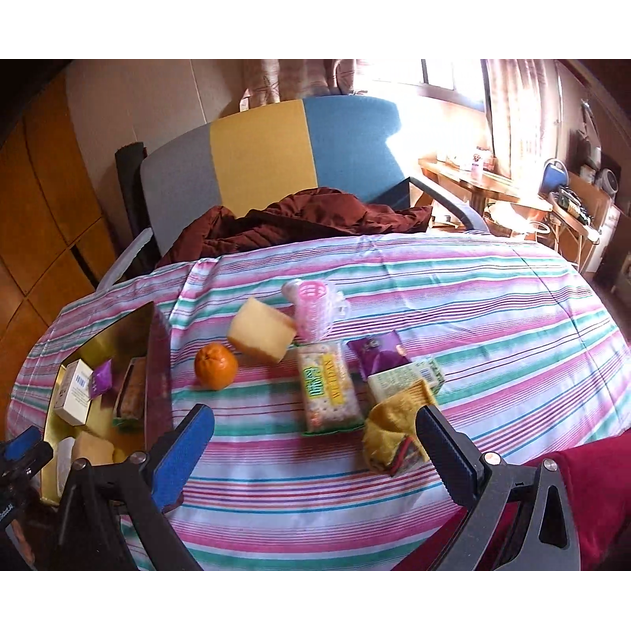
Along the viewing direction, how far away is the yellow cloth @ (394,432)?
15.9 cm from the camera.
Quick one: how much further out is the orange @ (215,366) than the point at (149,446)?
By about 6.4 cm.
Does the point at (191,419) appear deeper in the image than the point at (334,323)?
nope
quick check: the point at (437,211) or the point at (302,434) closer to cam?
Going with the point at (302,434).
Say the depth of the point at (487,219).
It's 74.0 cm away.
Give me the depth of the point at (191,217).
Maybe 84.0 cm.
